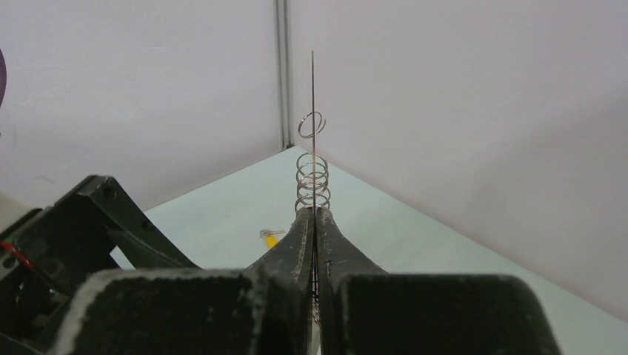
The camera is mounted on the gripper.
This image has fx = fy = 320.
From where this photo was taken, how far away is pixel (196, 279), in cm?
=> approx. 3.4 cm
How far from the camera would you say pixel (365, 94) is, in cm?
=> approx. 74.6 cm
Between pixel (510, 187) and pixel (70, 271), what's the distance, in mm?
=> approx. 644 mm
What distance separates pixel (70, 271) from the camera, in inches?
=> approx. 7.4 in
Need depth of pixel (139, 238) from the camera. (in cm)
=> approx. 20.7 cm
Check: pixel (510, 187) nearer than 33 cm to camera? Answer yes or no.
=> no
